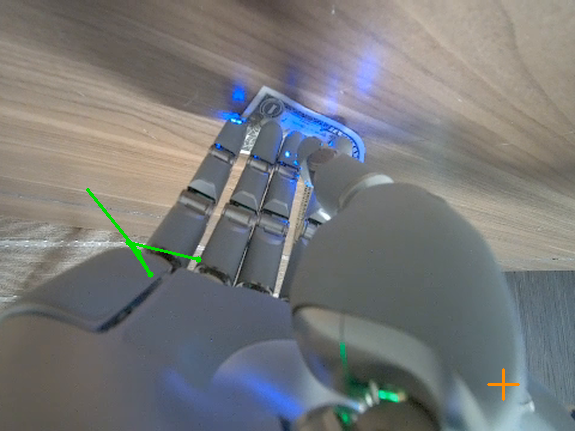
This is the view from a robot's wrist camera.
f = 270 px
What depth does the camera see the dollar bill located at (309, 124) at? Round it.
15 centimetres
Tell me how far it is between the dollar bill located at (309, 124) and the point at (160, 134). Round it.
11 centimetres
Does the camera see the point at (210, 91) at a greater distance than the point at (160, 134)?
No
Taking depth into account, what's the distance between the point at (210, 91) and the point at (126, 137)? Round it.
9 centimetres
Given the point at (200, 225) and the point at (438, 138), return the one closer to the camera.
The point at (200, 225)
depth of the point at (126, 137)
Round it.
19 centimetres
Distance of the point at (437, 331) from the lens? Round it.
5 centimetres
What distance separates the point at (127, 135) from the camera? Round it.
19 centimetres
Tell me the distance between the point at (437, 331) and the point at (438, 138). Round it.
15 centimetres
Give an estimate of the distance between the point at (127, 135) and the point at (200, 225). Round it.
14 centimetres
